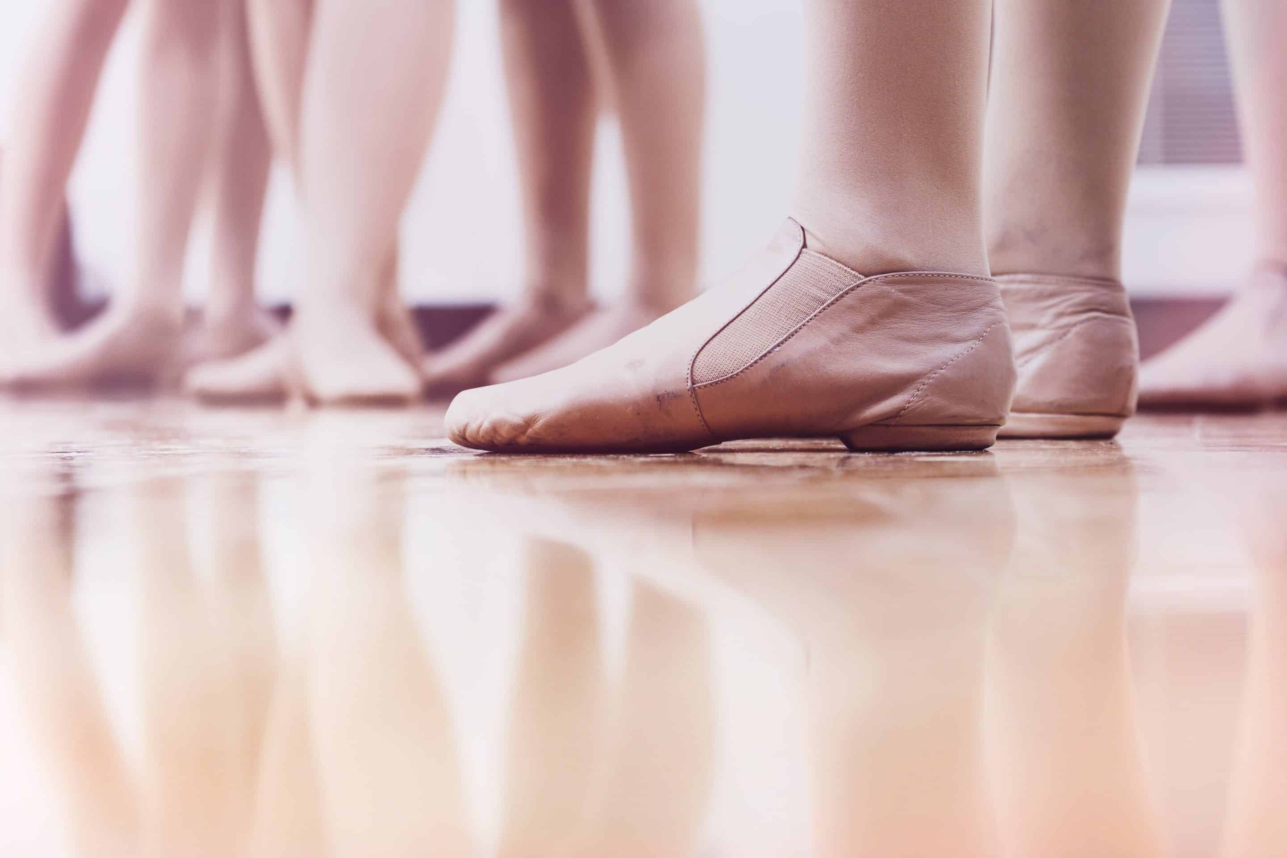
Input: the tan leather jazz shoe seen at (775,367) how wide
Output: 77 mm.
Input: From this vantage point, how far off is the shoe heel seen at (919,439)?
Output: 635 mm.
Input: Say the depth of the tan leather jazz shoe seen at (775,367).
Output: 617 mm.
Input: How long is the tan leather jazz shoe seen at (775,367) physically?
Output: 212 mm.
Input: how long is the shoe heel seen at (919,439) actually, not in the image
Output: 59 mm.
Input: Taking depth into account, what's the distance between the shoe heel seen at (919,439) and the tan leather jazz shoe seen at (775,367)?
Output: 65 mm.
